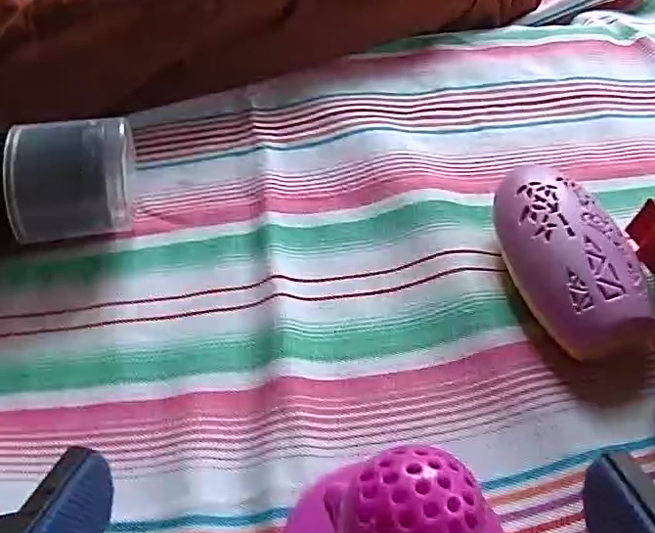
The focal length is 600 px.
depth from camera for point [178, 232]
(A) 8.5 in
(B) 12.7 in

(A) 8.5 in

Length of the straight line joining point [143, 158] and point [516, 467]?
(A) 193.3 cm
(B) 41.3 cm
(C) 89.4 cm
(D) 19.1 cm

(D) 19.1 cm

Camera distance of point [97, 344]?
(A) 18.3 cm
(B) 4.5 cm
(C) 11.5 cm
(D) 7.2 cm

(A) 18.3 cm

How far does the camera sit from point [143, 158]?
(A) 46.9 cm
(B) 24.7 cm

(B) 24.7 cm

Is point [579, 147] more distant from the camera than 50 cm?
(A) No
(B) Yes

(A) No

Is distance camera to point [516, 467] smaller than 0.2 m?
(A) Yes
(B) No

(A) Yes

